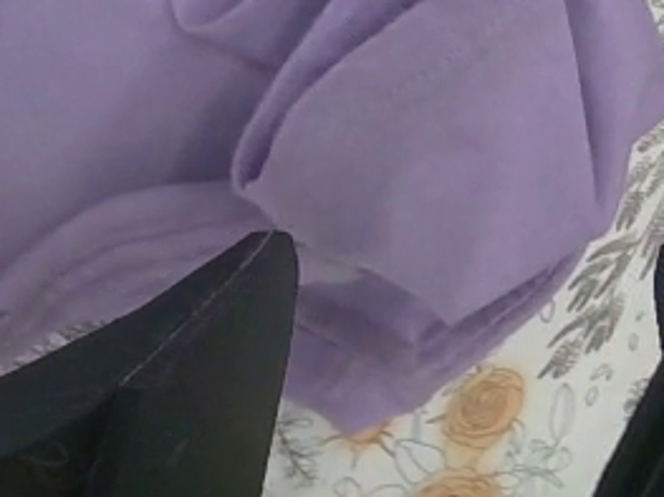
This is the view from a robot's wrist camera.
Operator: How much farther than the spot at pixel [574, 180] is the spot at pixel [599, 430] from the camera? Roughly is fine.
Robot: 12 cm
Operator: If you measured from the camera, would the spot at pixel [301, 379] or the spot at pixel [87, 208] be closer?
Robot: The spot at pixel [87, 208]
Operator: Between the spot at pixel [574, 180] and the spot at pixel [599, 430], what's the distance? Roughly is fine.
Robot: 14 cm
Operator: Now find how far the spot at pixel [127, 104] is from the spot at pixel [597, 266]. Roughly is fine.
Robot: 15 cm
Operator: how far apart the spot at pixel [87, 208] and the spot at pixel [157, 288]
Roughly is fine.
Robot: 2 cm
